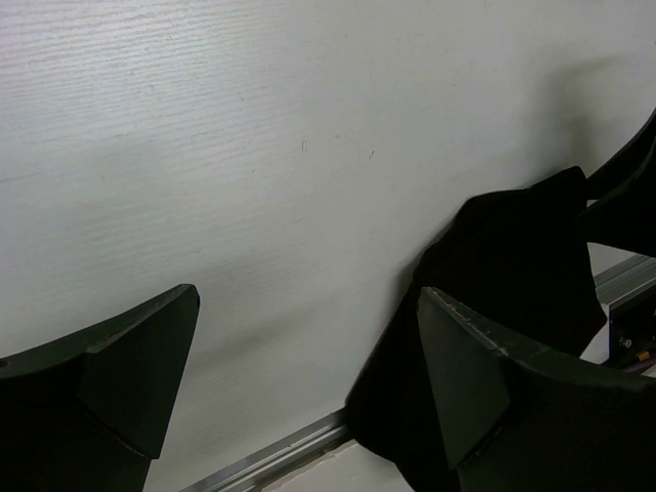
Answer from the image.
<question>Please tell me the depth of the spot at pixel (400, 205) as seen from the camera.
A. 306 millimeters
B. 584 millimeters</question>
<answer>A</answer>
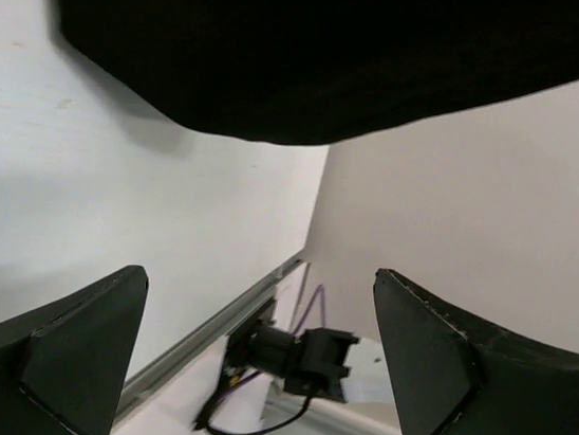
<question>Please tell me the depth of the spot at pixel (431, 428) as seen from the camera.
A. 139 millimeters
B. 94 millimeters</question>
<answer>B</answer>
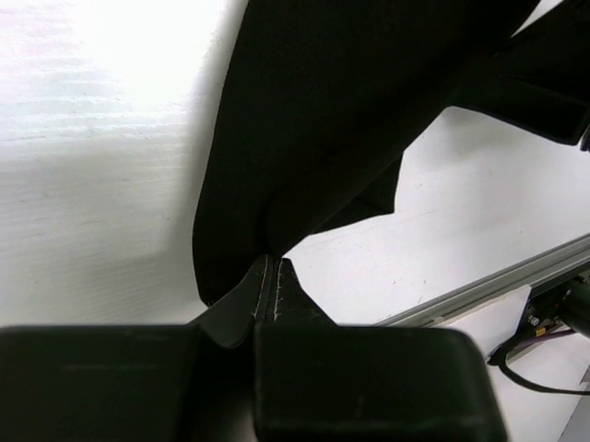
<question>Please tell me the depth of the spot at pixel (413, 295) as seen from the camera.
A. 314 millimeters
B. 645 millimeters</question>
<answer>A</answer>
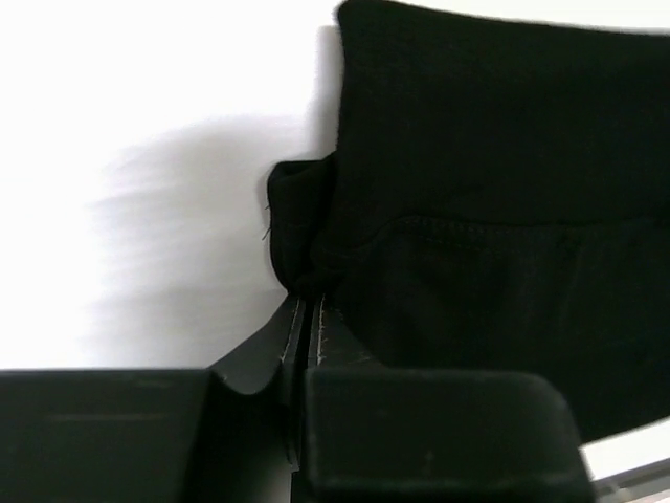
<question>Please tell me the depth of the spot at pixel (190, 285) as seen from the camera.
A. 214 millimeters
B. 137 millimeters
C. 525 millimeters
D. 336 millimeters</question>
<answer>B</answer>
